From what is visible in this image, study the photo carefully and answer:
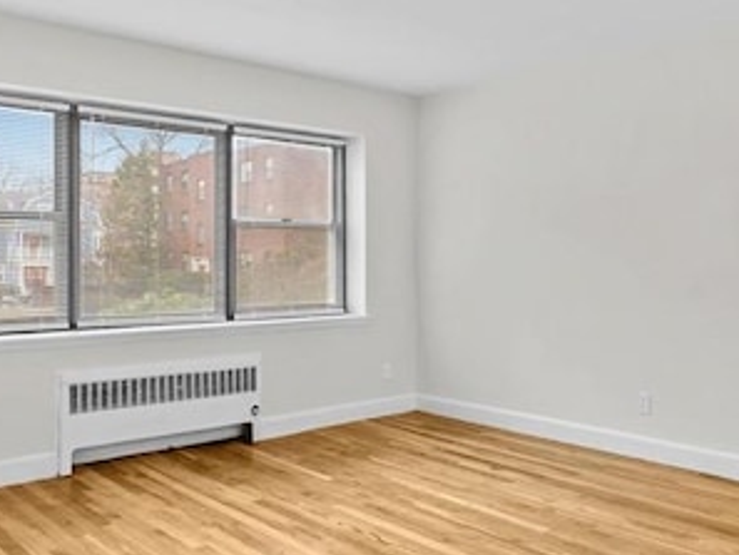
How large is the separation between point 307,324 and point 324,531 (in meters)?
2.10

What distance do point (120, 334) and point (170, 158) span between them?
113cm

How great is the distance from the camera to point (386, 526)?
11.1 ft

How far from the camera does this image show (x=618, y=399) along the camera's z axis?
440 centimetres

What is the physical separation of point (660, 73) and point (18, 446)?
4.02 metres

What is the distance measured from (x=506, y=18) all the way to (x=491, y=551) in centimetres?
261

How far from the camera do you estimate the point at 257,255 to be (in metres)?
5.33

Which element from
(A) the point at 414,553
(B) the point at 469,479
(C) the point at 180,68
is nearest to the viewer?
(A) the point at 414,553

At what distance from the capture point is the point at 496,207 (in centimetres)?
520

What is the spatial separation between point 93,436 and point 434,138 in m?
3.01

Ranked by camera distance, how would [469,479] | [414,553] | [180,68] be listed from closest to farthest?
[414,553] < [469,479] < [180,68]

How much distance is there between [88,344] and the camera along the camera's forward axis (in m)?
4.56

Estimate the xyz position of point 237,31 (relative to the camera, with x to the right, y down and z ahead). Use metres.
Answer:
(-0.69, -1.34, 4.33)

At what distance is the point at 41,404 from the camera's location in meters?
4.42

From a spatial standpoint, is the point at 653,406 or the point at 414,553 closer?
the point at 414,553

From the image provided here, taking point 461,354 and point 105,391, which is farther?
point 461,354

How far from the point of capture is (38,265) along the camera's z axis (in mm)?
4549

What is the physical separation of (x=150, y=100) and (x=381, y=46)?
1.38m

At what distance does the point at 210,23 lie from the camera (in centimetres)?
421

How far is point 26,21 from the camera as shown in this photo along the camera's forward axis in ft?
14.1

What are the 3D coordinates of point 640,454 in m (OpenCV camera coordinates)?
(1.59, 1.03, 4.24)

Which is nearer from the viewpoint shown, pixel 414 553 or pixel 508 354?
pixel 414 553

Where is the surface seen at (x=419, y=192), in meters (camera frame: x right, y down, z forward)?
(0.41, -0.65, 5.85)
